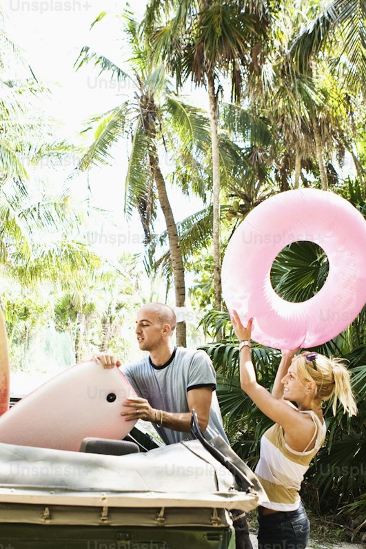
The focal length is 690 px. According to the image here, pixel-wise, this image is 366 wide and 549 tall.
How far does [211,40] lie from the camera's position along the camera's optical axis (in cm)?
1510

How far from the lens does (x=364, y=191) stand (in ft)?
24.7

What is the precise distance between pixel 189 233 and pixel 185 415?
20946 millimetres

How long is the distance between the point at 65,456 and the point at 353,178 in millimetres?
5955

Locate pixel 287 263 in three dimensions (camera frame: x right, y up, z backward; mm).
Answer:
(1148, 109, -7617)

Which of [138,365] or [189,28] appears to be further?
[189,28]

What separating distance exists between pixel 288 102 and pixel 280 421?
46.2 feet

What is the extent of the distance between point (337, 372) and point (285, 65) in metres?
9.55

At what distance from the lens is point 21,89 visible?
23.5 metres

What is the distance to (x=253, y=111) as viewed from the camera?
2157cm

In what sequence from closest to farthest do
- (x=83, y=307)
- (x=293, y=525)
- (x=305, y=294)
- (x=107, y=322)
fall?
1. (x=293, y=525)
2. (x=305, y=294)
3. (x=83, y=307)
4. (x=107, y=322)

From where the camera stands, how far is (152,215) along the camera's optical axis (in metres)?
23.0

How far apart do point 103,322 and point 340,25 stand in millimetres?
51949

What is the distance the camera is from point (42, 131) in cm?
2570

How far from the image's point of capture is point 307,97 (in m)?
17.4

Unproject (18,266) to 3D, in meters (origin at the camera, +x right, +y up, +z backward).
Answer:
(-6.99, 0.32, -29.18)

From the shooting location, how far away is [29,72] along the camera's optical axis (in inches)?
833

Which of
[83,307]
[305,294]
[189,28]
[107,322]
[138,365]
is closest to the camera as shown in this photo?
[138,365]

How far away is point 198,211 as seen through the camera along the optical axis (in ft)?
83.0

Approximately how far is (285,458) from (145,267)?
2321 centimetres

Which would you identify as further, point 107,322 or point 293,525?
point 107,322

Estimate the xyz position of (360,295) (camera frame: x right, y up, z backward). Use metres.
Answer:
(1.04, -0.13, -4.09)

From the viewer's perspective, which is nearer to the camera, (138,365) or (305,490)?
(138,365)
